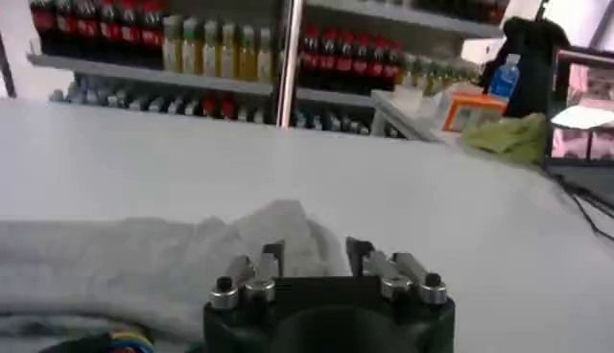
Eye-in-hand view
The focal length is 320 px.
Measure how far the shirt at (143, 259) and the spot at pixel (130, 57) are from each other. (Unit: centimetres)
Roughly 124.3 centimetres

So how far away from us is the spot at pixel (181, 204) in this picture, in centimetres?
Roughly 34.2 centimetres

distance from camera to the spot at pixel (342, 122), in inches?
Roughly 58.0 inches

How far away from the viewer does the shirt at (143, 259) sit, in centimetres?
Roughly 26.2 centimetres

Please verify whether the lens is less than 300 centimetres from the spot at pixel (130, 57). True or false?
True

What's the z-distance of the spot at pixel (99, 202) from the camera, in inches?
Roughly 12.7 inches

